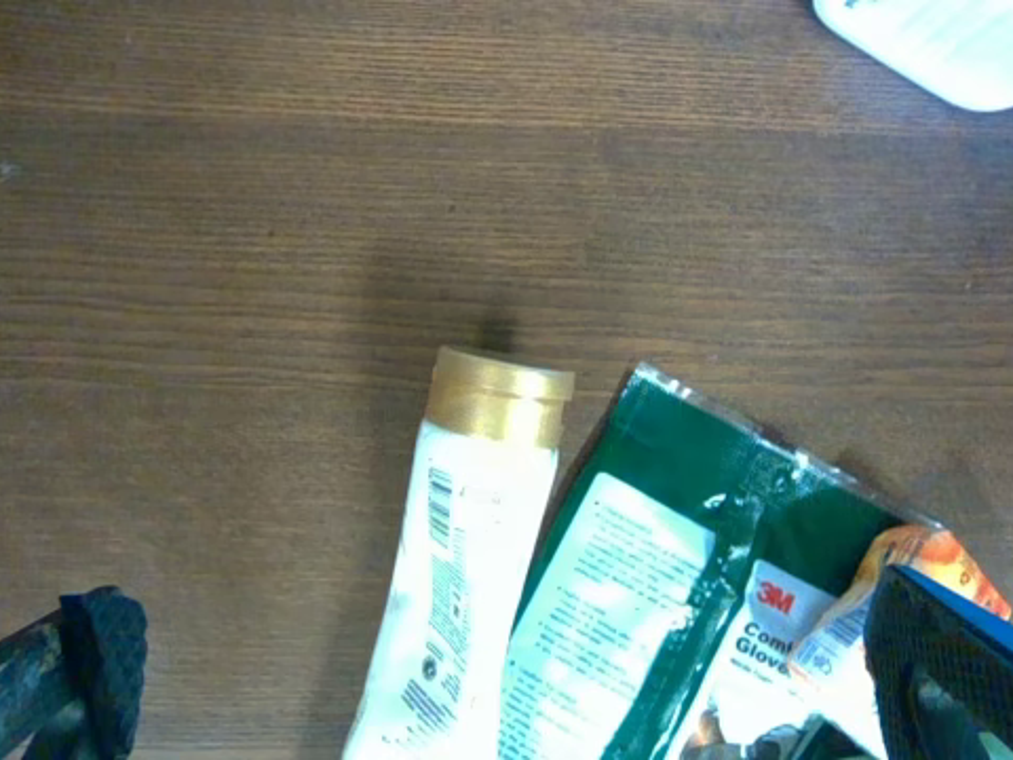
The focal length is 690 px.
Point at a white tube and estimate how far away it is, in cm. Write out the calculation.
Pixel: (452, 615)
Edges: (398, 553), (524, 579)
Span in pixels = √((524 − 398)² + (579 − 553)²) = 129 px
True span ≈ 4.4 cm
Depth = focal length × true span ÷ span in pixels = 690 × 4.4 ÷ 129 = 23.5 cm
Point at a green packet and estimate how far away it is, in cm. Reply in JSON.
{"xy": [653, 615], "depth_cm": 25.9}
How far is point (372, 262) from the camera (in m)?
0.266
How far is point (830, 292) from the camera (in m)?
0.269
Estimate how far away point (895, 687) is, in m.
0.085
